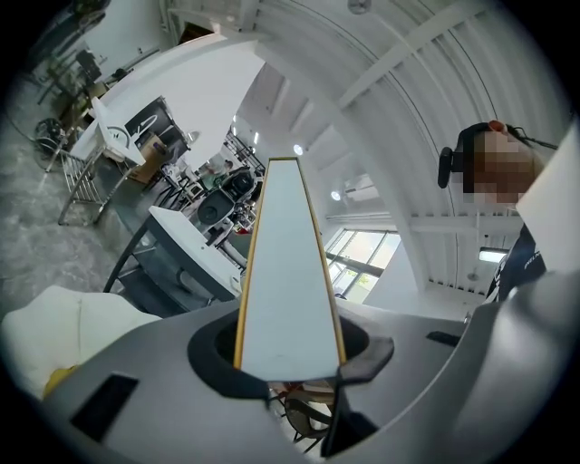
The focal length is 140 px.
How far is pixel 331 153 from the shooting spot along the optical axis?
5.555 m

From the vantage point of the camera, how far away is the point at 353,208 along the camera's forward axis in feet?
21.584

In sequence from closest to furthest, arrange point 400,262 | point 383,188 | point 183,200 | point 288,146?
point 383,188
point 183,200
point 400,262
point 288,146

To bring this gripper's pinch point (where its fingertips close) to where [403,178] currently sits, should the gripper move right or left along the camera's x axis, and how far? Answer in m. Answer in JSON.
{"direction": "right", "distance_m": 1.578}

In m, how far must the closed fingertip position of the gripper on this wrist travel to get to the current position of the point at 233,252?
1.846

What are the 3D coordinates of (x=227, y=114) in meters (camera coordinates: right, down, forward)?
(-1.690, -3.068, 2.827)

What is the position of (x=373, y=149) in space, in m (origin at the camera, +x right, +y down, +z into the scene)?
(1.082, -1.025, 1.442)

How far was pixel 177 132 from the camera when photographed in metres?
1.679

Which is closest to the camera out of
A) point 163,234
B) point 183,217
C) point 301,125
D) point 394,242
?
point 163,234

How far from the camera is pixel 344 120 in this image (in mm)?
1297

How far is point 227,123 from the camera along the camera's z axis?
3.260m

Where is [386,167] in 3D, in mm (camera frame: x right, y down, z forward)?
(1306, -829, 1519)

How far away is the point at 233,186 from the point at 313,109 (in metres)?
5.431

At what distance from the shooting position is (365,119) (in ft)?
4.265

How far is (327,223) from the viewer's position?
8.187 m

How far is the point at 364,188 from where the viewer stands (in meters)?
5.136

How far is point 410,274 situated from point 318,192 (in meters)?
5.902

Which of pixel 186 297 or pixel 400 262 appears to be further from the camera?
pixel 400 262

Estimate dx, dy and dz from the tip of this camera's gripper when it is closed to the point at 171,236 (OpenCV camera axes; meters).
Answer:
(-0.685, -0.009, 0.525)

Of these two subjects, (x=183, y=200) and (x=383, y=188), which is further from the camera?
(x=183, y=200)

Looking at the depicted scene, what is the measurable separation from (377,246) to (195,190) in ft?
19.950

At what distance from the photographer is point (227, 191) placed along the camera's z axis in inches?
62.38

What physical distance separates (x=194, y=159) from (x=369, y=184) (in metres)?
6.274

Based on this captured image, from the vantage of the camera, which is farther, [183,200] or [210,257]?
[183,200]

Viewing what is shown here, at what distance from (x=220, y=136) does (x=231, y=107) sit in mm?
1165

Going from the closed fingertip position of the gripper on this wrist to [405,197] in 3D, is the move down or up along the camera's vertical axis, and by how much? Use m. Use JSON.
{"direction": "up", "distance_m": 0.529}

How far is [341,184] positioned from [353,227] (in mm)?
2380
